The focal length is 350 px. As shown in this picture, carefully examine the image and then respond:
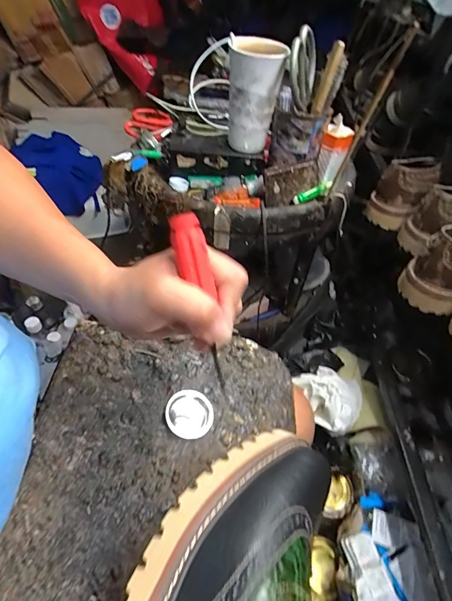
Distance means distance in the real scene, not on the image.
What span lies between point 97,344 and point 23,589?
0.664 ft

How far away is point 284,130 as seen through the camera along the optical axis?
0.535m

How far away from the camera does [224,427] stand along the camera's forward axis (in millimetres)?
362

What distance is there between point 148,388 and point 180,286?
16.6 cm

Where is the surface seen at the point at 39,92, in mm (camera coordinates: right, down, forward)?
(-703, -788, 1340)

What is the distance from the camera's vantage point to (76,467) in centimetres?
30.0

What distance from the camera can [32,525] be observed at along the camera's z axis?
266 mm

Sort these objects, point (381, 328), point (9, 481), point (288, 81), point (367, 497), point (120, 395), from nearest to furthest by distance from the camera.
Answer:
point (9, 481), point (120, 395), point (288, 81), point (367, 497), point (381, 328)

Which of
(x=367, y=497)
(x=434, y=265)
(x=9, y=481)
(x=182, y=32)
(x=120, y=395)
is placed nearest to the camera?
(x=9, y=481)

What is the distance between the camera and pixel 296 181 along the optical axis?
548mm

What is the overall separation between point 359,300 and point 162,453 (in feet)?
2.313

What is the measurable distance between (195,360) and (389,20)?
844mm

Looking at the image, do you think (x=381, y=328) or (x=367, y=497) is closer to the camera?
(x=367, y=497)

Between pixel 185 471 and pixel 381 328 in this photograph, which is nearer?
pixel 185 471

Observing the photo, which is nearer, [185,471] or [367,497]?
[185,471]

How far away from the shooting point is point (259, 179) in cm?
56.4

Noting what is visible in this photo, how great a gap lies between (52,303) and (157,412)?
25.98 inches

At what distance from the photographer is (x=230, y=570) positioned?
0.184 metres

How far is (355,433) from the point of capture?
72.2cm

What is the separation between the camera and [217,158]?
0.574 meters

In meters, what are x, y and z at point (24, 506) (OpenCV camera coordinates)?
(-0.156, 0.160, 0.273)

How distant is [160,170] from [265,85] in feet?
0.704

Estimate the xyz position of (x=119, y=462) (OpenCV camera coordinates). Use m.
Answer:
(-0.094, 0.143, 0.313)
